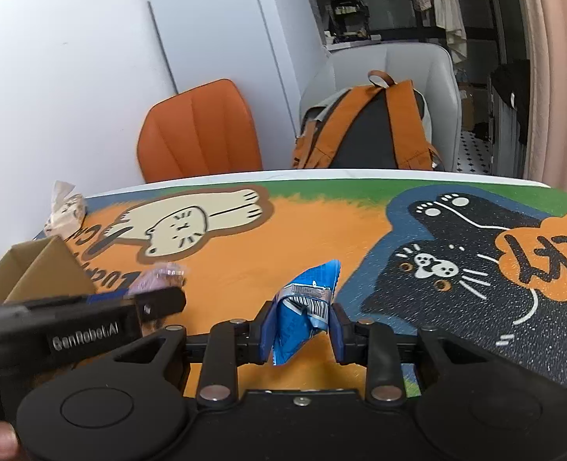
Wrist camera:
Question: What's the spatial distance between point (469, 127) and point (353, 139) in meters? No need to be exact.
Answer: Measured point to point, point (469, 127) and point (353, 139) are 2.31 m apart.

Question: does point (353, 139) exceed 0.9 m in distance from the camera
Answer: no

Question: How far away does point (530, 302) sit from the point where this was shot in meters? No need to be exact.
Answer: Judging by eye, point (530, 302) is 0.15 m from the camera.

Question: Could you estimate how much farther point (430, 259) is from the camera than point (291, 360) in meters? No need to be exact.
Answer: Taking point (291, 360) as the reference, point (430, 259) is farther away by 0.04 m.

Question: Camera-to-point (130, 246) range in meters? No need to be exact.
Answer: From the lens, point (130, 246) is about 0.38 m away.

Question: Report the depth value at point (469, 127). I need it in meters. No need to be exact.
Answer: The camera is separated from point (469, 127) by 2.17 m.

